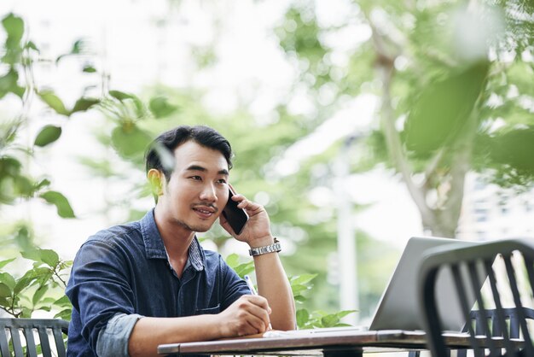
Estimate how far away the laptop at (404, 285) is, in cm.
215.8
